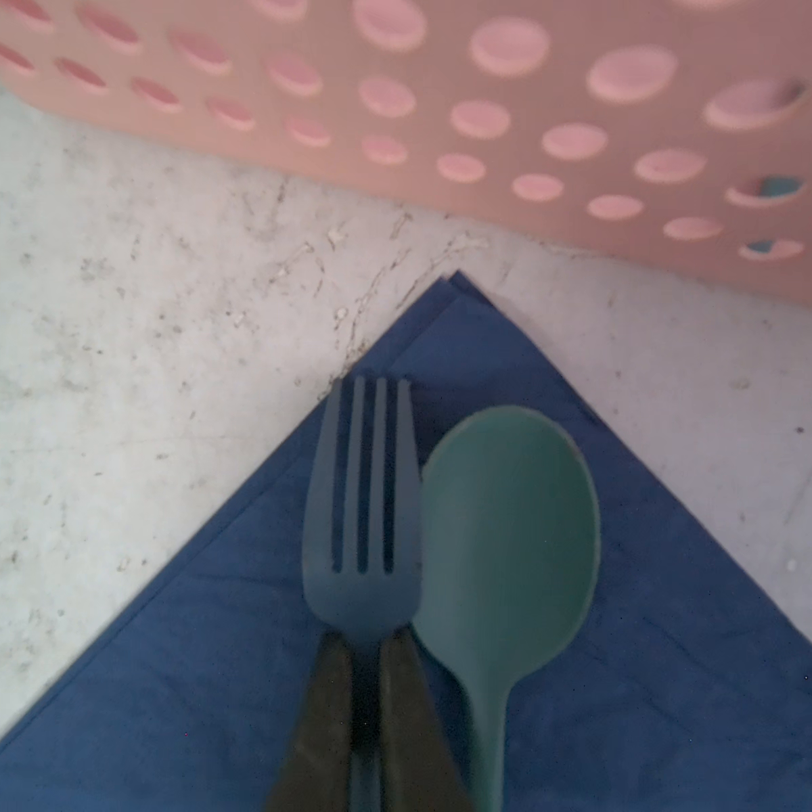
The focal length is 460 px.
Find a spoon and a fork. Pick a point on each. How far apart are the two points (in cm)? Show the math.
Spoon: at (511, 505), depth ≈ 9.1 cm
Fork: at (362, 559), depth ≈ 8.7 cm
Gap in the image plane ≈ 3.1 cm
Depth gap = 9.1 - 8.7 = 0.4 cm
Distance = √(gap in the image plane² + depth gap²) = √(3.1² + 0.4²) = 3.1 cm
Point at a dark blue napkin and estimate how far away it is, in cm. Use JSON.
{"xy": [691, 708], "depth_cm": 9.9}
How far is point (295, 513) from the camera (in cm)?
10.2
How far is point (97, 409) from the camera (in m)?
0.11
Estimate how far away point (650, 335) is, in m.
0.11
